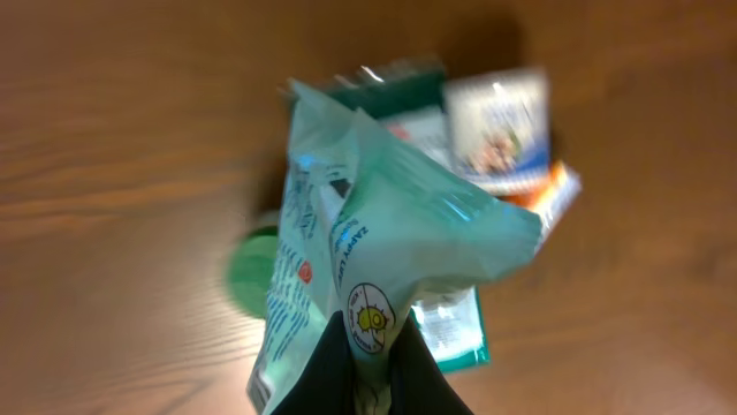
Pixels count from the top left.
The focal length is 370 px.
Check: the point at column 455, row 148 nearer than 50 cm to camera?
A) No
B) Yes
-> B
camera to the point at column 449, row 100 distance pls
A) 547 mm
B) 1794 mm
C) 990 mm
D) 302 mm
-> D
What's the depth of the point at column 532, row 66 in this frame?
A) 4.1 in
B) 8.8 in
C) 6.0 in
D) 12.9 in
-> D
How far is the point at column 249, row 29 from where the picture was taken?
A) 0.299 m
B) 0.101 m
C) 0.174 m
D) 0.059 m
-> A
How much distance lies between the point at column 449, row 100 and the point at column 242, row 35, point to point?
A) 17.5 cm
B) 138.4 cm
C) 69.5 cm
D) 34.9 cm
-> A
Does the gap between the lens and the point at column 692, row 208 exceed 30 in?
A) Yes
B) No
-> B
